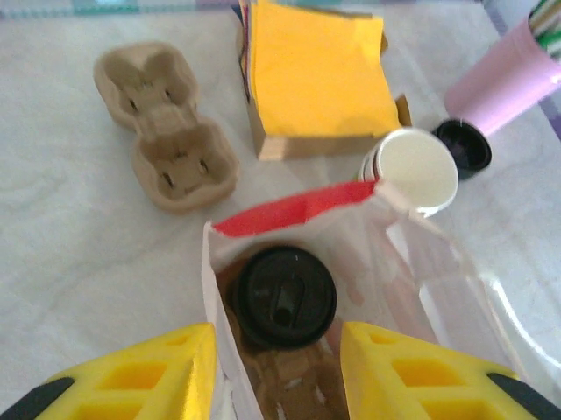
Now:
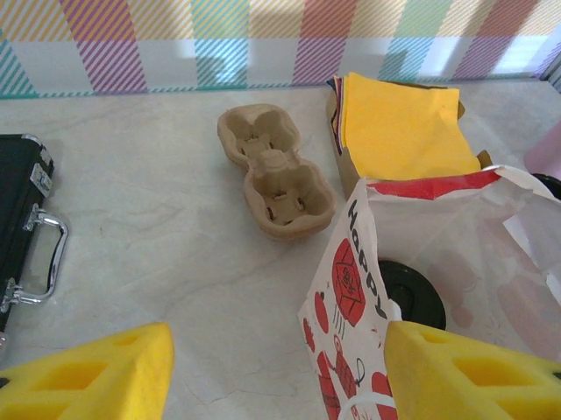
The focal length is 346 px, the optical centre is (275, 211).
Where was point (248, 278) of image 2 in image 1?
[148, 255]
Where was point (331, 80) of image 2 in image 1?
[238, 7]
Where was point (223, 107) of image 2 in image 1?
[108, 40]
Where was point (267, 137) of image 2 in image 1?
[163, 83]
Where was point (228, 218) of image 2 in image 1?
[122, 186]
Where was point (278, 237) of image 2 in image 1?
[174, 213]
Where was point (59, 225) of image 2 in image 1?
out of view
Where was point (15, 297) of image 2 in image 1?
out of view
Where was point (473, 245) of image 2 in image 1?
[362, 239]
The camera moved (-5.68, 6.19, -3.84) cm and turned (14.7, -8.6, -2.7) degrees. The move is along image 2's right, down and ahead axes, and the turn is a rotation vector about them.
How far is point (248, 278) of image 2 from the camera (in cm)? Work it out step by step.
In image 1: (148, 255)
Lens distortion: small
Without the rotation = (148, 255) rotated by (-14.7, 8.6, 2.7) degrees = (194, 341)
Disparity in y = 341 - 278 = 63 px
Pixels from centre = 341 - 211 = 130 px
Depth = (focal length × move down - pixels from centre × move ahead) / disparity = (346 × 6.19 - 130 × (-3.84)) / 63 = (2141.74 - (-499.2)) / 63 = 2640.94 / 63 = 41.9 cm
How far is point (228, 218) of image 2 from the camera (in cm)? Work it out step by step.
In image 1: (122, 186)
Lens distortion: small
Without the rotation = (122, 186) rotated by (-14.7, 8.6, 2.7) degrees = (179, 269)
Disparity in y = 269 - 218 = 51 px
Pixels from centre = 269 - 211 = 58 px
Depth = (focal length × move down - pixels from centre × move ahead) / disparity = (346 × 6.19 - 58 × (-3.84)) / 51 = (2141.74 - (-222.72)) / 51 = 2364.46 / 51 = 46.4 cm
